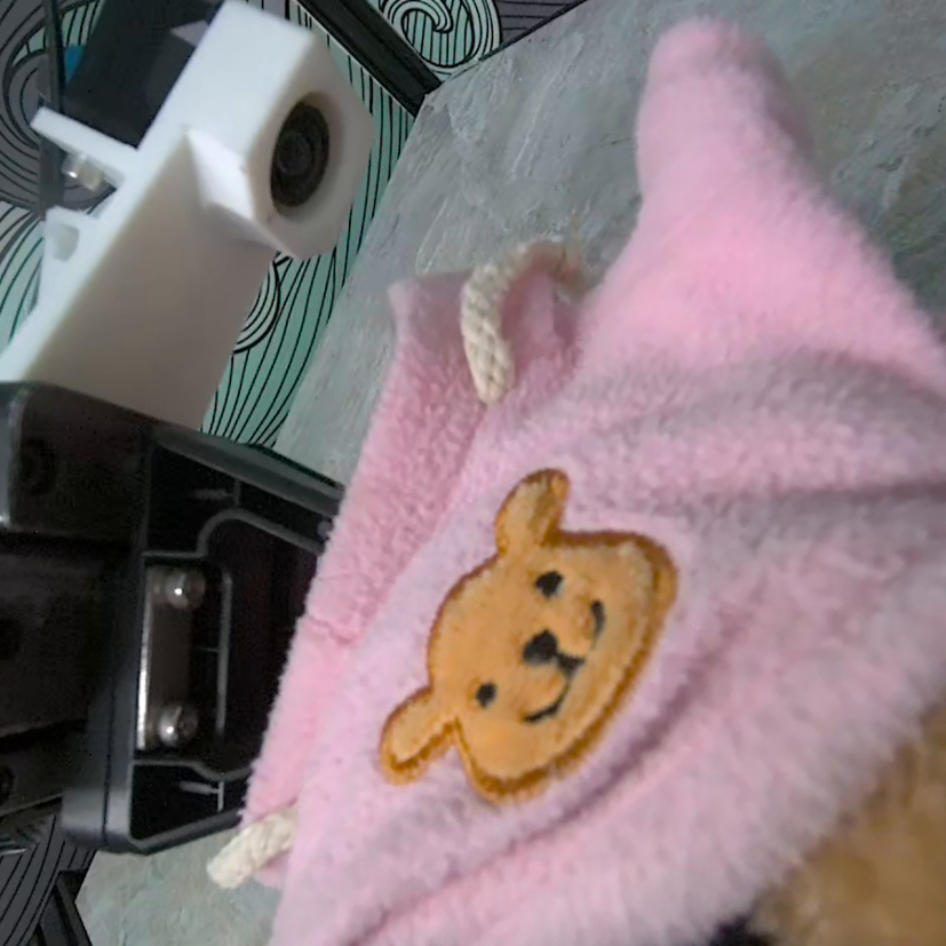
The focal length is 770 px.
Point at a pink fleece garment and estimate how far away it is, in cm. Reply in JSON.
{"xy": [864, 460], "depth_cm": 8.0}
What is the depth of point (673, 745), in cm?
7.6
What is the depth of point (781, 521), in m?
0.08
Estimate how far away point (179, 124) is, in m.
0.13
